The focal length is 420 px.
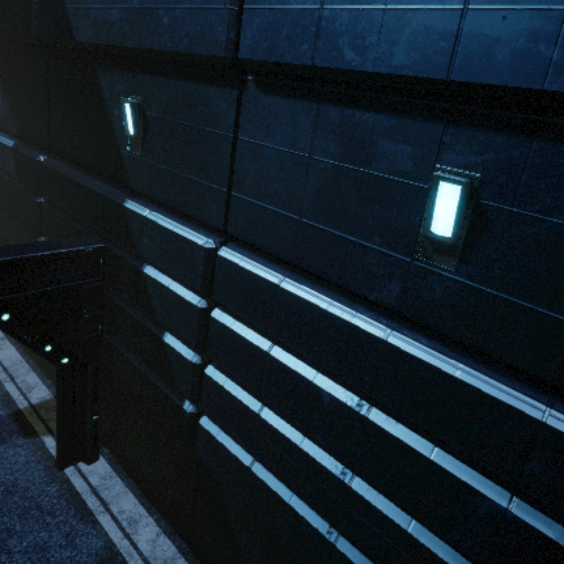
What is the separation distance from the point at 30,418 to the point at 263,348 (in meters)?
7.97

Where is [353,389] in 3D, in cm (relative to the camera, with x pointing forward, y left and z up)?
(489, -84, -120)

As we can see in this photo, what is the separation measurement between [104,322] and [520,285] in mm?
7555

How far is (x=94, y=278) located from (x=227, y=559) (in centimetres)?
532

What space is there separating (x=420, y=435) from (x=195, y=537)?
561 centimetres

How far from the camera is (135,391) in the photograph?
27.0 ft

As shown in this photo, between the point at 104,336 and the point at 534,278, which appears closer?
the point at 534,278

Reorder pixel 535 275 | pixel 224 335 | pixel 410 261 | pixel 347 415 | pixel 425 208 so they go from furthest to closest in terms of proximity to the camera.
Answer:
1. pixel 224 335
2. pixel 347 415
3. pixel 410 261
4. pixel 425 208
5. pixel 535 275

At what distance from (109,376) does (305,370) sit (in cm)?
581

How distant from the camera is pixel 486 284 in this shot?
3633mm

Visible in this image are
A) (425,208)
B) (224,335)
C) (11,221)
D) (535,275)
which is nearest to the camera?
(535,275)

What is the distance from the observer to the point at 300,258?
509 cm

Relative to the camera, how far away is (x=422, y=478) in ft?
14.1

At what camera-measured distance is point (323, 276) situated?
490cm

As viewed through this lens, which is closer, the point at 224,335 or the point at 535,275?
the point at 535,275

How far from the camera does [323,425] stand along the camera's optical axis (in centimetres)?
509

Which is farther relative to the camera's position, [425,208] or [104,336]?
[104,336]

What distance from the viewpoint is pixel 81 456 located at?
9.78 meters

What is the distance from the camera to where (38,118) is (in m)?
9.55

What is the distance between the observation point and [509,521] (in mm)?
3770

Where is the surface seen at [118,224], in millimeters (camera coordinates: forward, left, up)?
(7531, 2818, 1044)

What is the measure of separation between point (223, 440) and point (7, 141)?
9182 millimetres

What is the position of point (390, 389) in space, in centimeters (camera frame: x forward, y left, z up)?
(433, -113, -108)
